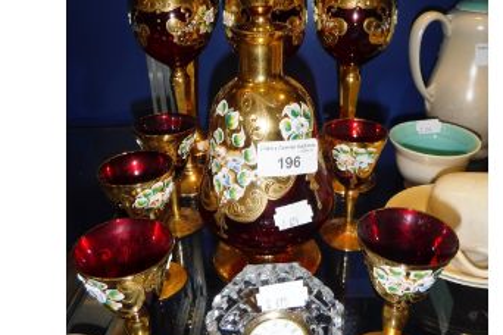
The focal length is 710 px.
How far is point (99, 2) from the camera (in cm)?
68.7
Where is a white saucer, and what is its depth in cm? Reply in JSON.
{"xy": [421, 204], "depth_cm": 53.8}
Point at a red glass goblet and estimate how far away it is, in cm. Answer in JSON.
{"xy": [193, 72], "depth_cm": 63.2}
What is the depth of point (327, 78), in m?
0.712
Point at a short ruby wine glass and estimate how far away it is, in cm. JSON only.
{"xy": [128, 294], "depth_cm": 39.8}
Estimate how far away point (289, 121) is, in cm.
45.7
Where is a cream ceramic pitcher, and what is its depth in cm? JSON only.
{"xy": [458, 65], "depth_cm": 59.8}
